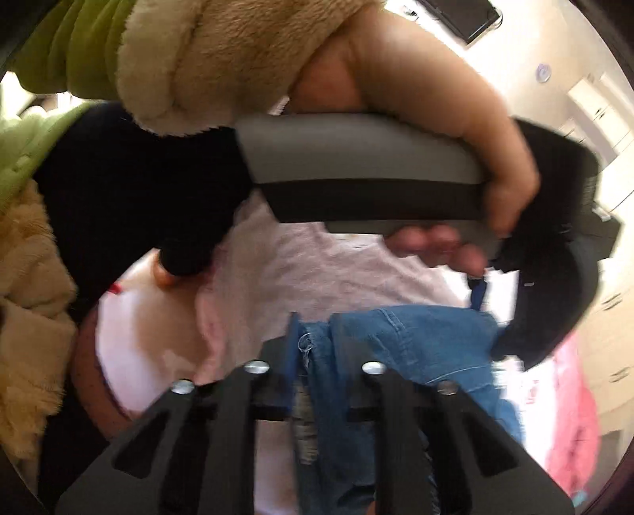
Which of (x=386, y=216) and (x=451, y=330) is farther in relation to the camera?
(x=451, y=330)

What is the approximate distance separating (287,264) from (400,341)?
0.098m

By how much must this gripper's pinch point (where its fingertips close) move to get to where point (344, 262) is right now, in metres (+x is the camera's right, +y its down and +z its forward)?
(0.021, -0.036, 0.051)

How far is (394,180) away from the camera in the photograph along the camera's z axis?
2.41 inches

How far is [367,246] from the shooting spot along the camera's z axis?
192mm

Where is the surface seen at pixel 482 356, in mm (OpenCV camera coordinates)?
(118, 67, 132)

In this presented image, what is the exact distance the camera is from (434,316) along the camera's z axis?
0.487ft

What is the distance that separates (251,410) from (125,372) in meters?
0.545

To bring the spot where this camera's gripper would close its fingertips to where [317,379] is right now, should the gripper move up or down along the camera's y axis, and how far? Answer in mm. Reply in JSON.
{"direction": "down", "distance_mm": 25}

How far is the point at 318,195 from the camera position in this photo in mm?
65

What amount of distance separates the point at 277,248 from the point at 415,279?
0.379 ft

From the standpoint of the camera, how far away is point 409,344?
0.439ft

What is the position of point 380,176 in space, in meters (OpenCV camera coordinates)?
(0.018, -0.022, 0.061)

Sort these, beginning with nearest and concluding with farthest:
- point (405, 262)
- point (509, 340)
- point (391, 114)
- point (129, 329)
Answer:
1. point (391, 114)
2. point (509, 340)
3. point (405, 262)
4. point (129, 329)

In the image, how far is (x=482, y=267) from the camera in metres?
0.082

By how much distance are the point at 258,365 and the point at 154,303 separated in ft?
1.773

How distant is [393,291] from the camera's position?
6.92 inches

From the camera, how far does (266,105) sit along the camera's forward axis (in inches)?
2.44

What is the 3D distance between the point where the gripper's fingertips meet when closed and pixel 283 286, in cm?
5.5

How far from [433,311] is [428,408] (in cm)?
10.0

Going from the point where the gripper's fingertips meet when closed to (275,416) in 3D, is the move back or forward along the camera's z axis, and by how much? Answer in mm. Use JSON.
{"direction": "back", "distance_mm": 64}

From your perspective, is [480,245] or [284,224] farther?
[284,224]

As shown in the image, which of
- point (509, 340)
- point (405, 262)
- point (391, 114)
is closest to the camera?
point (391, 114)

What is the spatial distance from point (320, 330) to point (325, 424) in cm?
5.3

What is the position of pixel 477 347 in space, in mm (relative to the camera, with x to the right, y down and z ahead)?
(115, 61, 136)

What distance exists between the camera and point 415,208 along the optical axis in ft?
0.220

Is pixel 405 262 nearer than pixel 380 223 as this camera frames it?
No
